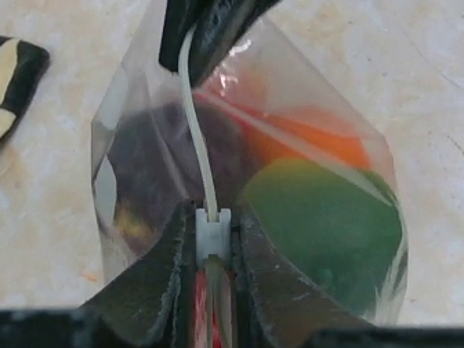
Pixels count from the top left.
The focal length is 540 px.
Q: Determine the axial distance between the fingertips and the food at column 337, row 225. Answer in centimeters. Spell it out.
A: three centimetres
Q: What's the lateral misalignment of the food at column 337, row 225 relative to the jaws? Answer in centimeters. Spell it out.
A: right five centimetres
